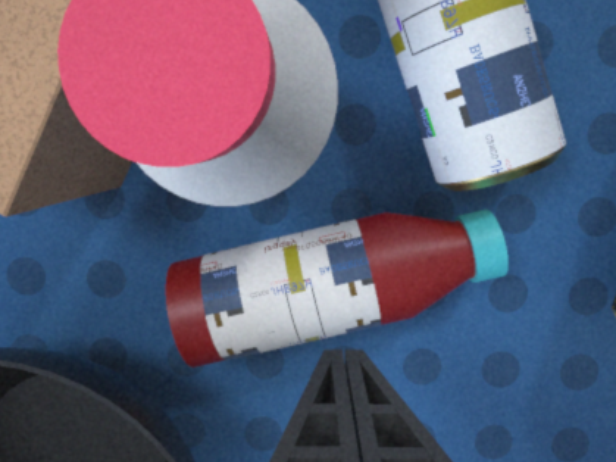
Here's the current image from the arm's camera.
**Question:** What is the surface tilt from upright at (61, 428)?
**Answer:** 90 deg

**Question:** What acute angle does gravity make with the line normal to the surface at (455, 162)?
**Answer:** 54 deg

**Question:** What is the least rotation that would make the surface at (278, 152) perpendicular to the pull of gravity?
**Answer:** 67 deg

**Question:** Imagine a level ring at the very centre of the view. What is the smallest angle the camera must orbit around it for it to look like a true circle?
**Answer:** 10 deg

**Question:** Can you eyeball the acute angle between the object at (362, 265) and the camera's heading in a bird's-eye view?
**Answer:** 77 deg

